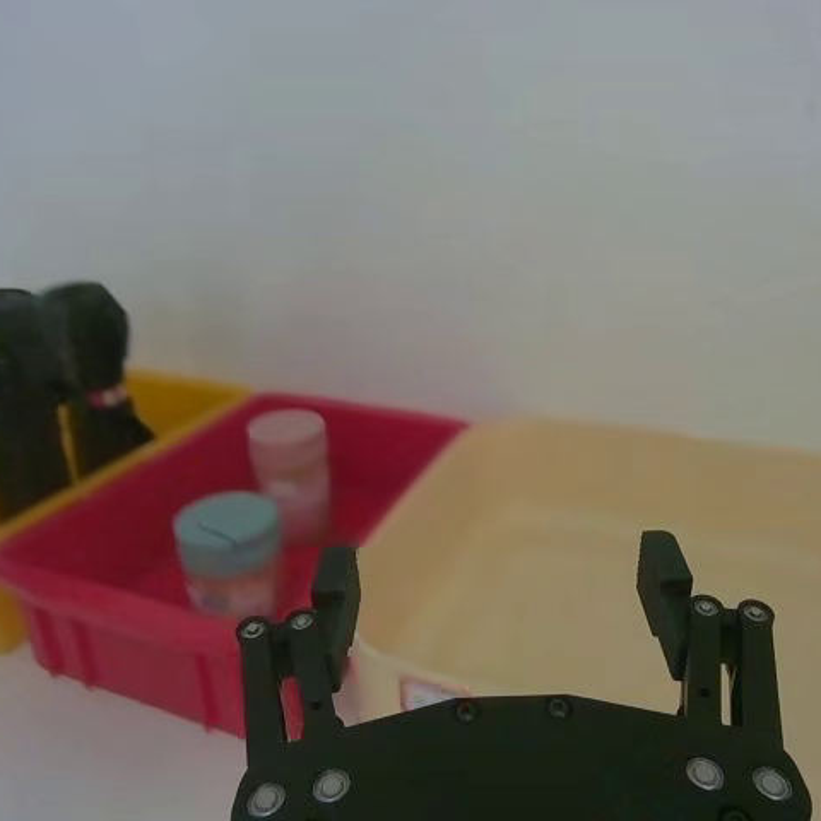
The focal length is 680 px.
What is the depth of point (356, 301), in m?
0.485
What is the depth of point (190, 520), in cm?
32.8
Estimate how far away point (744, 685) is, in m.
0.133
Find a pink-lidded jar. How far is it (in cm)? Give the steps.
Pixel: (288, 440)
Edge pixels: (284, 411), (299, 542)
Apparent size = √((299 - 284)² + (542 - 411)²) = 132 px
Actual size ≈ 8.7 cm
Depth = focal length × actual size / apparent size = 680 × 8.7 / 132 = 44.8 cm
